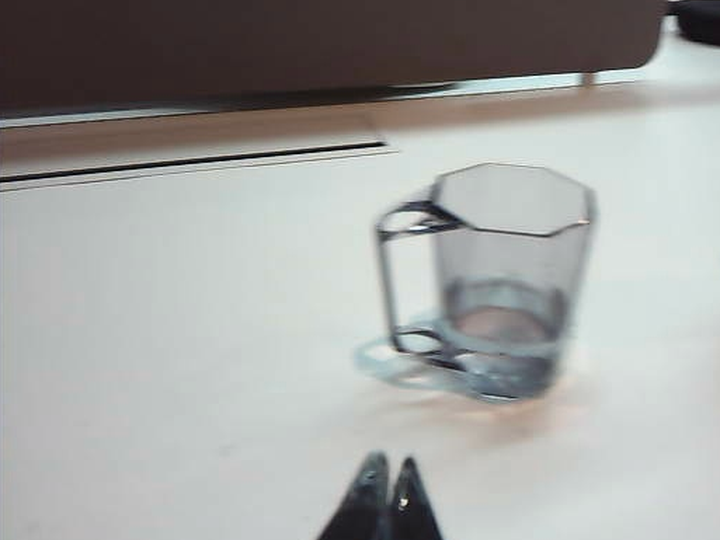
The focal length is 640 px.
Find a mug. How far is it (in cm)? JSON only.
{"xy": [494, 347], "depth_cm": 30.9}
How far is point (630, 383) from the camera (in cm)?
34.4
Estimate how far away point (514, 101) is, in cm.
77.7
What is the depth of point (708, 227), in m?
0.50
